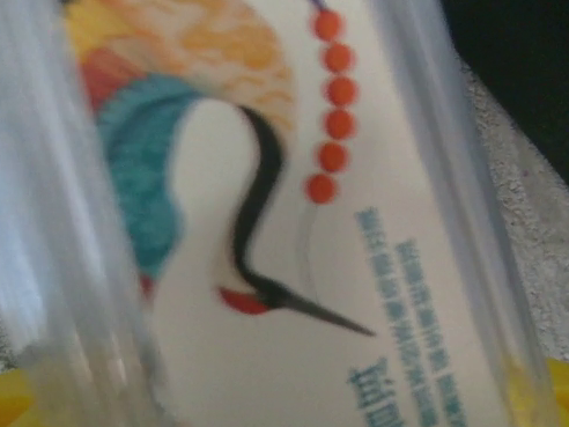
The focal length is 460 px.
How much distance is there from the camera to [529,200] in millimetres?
117

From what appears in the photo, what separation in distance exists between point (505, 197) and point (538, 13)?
0.047 m

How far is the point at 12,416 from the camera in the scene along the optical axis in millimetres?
73

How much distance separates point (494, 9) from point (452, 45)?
1.9 centimetres

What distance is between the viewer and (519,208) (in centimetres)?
11.6

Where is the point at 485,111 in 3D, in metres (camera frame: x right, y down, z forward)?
(0.051, -0.026, 0.114)

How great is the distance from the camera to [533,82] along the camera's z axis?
9.9 centimetres

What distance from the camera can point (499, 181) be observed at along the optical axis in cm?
11.5

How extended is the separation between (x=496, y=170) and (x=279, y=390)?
0.090 meters

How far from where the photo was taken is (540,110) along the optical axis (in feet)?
0.343

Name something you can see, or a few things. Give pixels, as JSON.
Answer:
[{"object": "clear plastic bottle", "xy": [256, 208]}]

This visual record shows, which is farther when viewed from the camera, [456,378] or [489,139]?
[489,139]

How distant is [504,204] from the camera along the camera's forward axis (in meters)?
0.115

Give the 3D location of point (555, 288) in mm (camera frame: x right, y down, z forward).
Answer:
(71, 20, 119)

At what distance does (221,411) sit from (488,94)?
0.102 metres

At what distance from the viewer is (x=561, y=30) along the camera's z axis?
83 mm

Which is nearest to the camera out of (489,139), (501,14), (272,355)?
(272,355)

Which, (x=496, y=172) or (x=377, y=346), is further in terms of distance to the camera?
(x=496, y=172)
